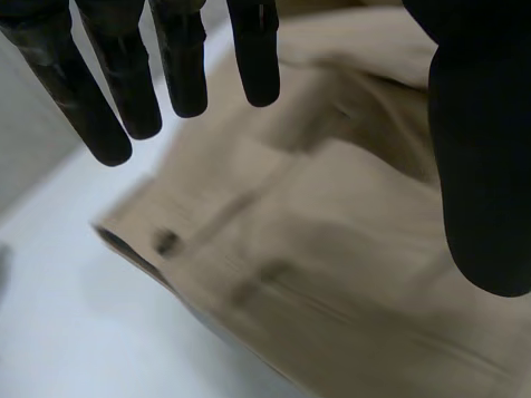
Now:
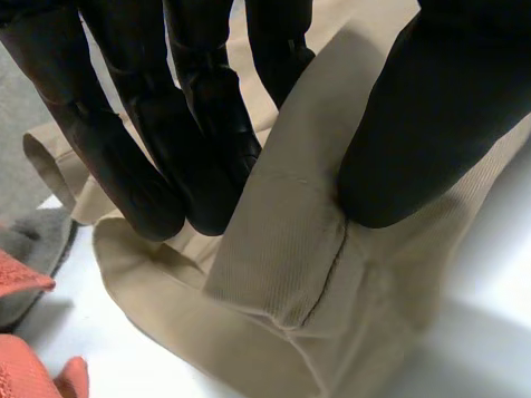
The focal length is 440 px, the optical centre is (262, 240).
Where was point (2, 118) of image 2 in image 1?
out of view
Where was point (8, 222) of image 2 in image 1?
out of view
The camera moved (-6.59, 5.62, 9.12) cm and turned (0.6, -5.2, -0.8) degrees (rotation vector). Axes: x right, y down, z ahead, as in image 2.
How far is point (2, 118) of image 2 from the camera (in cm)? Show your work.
Match in image 1: out of view, so can't triangulate
Estimated depth: about 55.3 cm
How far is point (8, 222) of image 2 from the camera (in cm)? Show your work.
Match in image 1: out of view, so can't triangulate
Estimated depth: about 58.5 cm
